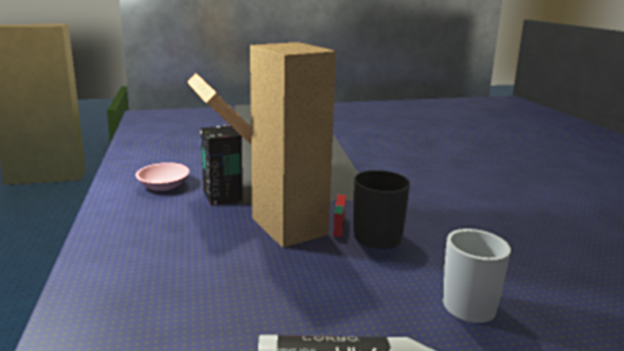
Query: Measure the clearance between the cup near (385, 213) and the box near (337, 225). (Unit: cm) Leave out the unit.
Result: 1.3
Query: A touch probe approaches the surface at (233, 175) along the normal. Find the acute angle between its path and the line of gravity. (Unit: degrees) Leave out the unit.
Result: 90
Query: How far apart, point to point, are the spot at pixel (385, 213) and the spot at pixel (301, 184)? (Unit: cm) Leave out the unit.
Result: 11.5
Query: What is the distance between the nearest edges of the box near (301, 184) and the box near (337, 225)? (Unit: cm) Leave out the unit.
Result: 0.6
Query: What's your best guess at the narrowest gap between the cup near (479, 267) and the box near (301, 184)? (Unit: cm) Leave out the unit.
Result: 17.8
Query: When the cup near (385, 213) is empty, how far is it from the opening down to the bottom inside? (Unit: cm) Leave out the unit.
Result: 8.0
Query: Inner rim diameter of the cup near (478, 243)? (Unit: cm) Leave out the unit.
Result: 5.5
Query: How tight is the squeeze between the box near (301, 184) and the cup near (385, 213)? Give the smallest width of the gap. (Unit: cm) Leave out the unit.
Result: 3.1
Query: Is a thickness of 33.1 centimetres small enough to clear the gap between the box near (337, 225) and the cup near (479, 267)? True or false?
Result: False.
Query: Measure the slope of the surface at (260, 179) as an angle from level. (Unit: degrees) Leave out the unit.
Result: 90
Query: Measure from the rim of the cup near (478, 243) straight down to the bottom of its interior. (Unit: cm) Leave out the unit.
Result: 7.4
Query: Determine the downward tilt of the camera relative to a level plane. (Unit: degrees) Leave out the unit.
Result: 23
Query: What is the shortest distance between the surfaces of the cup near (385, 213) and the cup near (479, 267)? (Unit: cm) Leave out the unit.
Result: 10.0
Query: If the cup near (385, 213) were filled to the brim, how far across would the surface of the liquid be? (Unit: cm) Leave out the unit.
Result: 7.1
